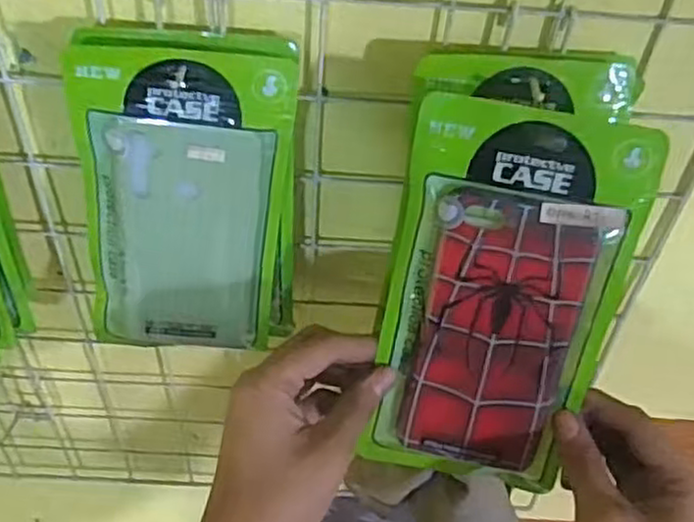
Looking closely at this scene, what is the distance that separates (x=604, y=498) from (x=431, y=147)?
0.620 ft

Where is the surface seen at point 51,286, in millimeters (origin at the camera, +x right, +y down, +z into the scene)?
(-218, 18, 526)

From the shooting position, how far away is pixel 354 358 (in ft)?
1.278

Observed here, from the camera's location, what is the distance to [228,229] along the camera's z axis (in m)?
0.414

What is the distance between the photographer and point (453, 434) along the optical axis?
0.389 metres

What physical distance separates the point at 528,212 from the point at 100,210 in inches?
9.28

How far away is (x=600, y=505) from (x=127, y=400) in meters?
0.425

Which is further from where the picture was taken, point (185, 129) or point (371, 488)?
point (371, 488)

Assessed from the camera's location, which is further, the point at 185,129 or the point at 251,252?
the point at 251,252

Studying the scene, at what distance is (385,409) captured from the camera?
39.9 centimetres

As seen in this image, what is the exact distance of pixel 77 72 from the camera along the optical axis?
13.64 inches

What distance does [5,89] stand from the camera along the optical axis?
406 millimetres

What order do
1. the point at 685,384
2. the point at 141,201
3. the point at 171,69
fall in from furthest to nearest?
the point at 685,384
the point at 141,201
the point at 171,69

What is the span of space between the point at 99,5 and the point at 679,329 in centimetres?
45.0

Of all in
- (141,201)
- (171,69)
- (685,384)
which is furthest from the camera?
(685,384)

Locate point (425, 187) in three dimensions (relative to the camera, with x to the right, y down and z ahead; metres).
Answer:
(0.038, -0.035, 0.342)

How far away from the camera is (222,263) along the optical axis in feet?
1.409

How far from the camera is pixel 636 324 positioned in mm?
524

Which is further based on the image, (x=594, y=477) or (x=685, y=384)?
(x=685, y=384)

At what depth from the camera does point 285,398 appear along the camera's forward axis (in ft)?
1.182

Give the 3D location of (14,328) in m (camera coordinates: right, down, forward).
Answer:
(-0.216, 0.044, 0.463)

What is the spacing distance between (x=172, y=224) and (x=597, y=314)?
236mm

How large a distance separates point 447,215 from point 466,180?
0.75 inches
